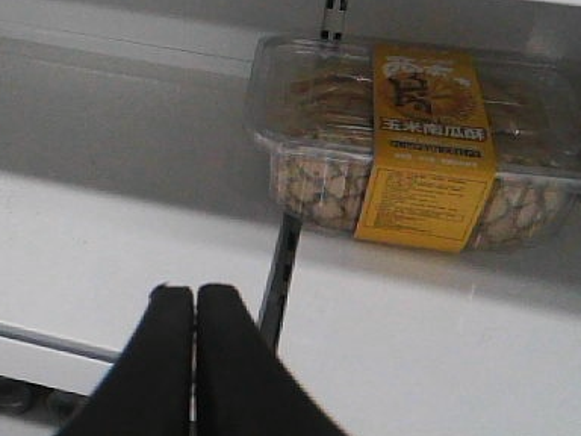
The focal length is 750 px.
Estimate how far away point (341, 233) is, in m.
0.535
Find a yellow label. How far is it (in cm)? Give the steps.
Location: (433, 170)
Edge pixels: (374, 143), (494, 155)
Apparent size = sqrt((494 - 374)^2 + (155 - 143)^2) = 121 px
Actual size ≈ 7.3 cm
Depth = focal length * actual size / apparent size = 750 * 7.3 / 121 = 45.2 cm
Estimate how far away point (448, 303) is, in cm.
48.6
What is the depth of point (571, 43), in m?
0.612
